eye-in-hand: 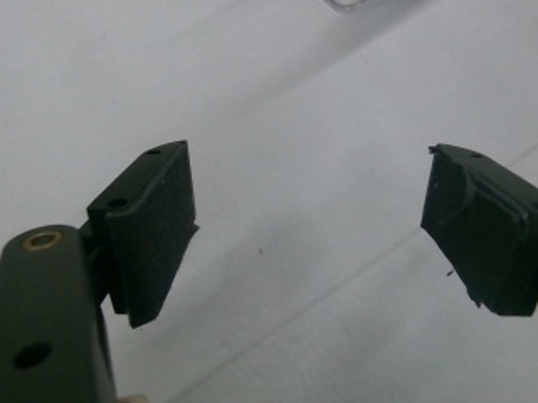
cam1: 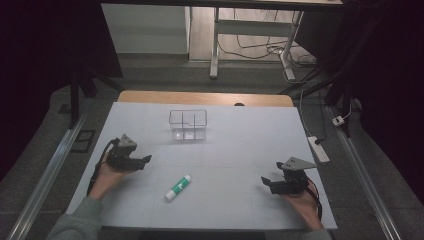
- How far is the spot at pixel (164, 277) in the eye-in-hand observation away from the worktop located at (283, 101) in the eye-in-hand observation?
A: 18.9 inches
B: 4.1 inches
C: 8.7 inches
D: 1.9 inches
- B
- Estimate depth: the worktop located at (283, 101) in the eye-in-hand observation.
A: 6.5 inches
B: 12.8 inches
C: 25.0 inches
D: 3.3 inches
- A
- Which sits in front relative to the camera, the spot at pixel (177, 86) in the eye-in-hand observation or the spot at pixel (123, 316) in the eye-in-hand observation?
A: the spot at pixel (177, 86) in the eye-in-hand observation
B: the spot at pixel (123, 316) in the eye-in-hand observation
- B
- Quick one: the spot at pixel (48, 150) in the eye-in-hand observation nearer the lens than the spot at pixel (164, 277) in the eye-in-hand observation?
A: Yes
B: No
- B
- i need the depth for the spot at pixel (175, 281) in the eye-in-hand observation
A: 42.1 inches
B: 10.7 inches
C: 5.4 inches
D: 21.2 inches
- C
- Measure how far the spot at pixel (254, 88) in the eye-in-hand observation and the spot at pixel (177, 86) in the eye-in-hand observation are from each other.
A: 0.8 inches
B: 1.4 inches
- B
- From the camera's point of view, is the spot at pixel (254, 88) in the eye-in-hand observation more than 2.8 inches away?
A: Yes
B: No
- A
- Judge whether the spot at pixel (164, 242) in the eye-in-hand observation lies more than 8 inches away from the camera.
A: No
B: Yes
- A
